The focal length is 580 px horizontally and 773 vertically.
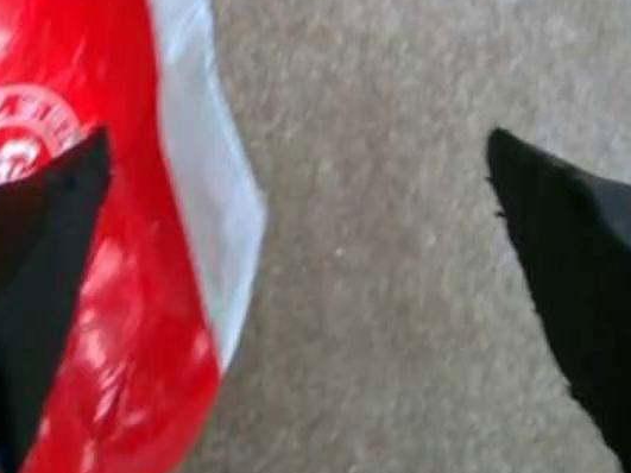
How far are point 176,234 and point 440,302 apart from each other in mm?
130

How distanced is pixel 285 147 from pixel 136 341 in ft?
0.323

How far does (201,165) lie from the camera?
119mm

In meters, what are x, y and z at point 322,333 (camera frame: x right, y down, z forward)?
(0.002, 0.023, 0.195)

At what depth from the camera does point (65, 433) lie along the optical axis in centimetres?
12.1

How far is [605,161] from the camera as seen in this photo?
313 millimetres

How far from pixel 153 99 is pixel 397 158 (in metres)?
0.133

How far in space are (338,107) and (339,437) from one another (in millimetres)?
95

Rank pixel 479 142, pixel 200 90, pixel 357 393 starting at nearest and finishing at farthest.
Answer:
pixel 200 90
pixel 357 393
pixel 479 142

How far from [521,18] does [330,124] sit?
5.87 inches

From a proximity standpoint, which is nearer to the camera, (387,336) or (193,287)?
(193,287)

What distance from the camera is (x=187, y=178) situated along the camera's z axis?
12.0 cm

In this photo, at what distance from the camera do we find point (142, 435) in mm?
123

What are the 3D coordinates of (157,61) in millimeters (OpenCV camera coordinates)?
(-34, -29, 121)

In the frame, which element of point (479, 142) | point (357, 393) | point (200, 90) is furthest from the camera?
point (479, 142)

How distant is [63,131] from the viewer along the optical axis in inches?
5.15

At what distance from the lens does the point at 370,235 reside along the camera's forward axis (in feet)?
0.715

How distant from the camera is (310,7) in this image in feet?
0.777

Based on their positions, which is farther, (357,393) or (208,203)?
(357,393)

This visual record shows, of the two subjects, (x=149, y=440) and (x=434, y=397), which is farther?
(x=434, y=397)

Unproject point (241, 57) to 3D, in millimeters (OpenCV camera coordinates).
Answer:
(-28, -51, 211)

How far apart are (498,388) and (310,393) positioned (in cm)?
8.1

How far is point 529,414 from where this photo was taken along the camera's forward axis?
0.232 metres
